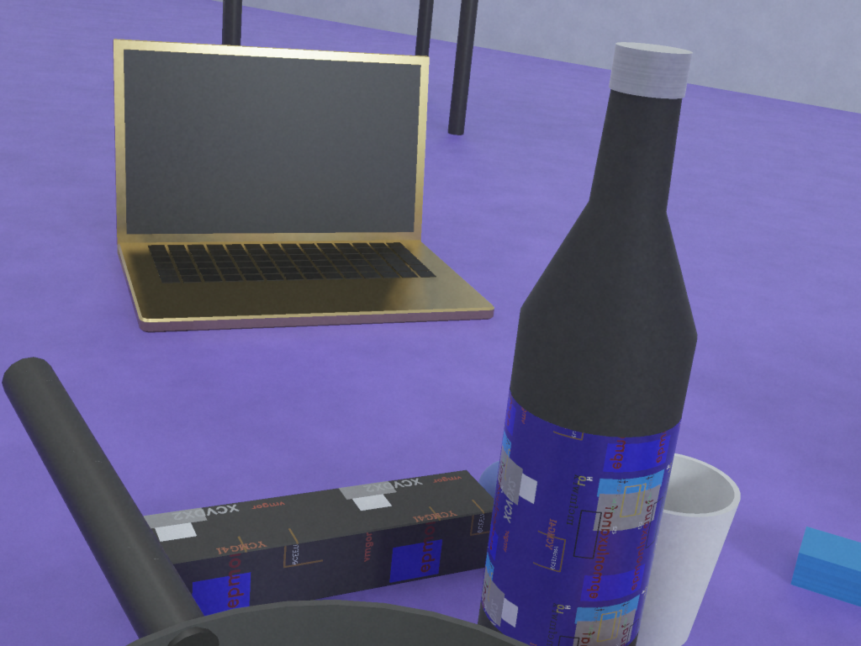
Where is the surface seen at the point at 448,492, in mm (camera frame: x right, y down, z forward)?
(10, 96, 607)

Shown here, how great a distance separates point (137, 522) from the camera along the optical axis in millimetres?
392

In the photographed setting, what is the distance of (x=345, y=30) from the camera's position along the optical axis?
3193mm

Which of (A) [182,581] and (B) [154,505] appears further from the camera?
(B) [154,505]

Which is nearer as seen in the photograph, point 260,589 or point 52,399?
point 52,399

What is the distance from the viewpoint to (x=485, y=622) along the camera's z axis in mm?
500

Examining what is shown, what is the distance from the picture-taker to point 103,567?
1.254ft

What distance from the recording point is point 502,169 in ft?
5.243

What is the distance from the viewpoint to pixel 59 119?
162.4 centimetres

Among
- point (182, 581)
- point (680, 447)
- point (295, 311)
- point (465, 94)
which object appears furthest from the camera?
point (465, 94)

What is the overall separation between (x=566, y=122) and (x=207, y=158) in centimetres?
111.7

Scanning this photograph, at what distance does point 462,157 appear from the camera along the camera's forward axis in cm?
164.9

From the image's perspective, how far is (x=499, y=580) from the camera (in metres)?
0.484

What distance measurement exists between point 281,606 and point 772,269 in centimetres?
98.9

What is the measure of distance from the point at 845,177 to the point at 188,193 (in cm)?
120.5

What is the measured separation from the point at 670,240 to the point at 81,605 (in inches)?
13.44

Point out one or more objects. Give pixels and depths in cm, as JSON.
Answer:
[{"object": "laptop", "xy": [275, 189], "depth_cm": 109.6}, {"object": "box", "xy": [328, 540], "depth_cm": 55.2}]

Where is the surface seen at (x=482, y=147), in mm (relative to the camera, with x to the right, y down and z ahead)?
(84, -285, 1738)
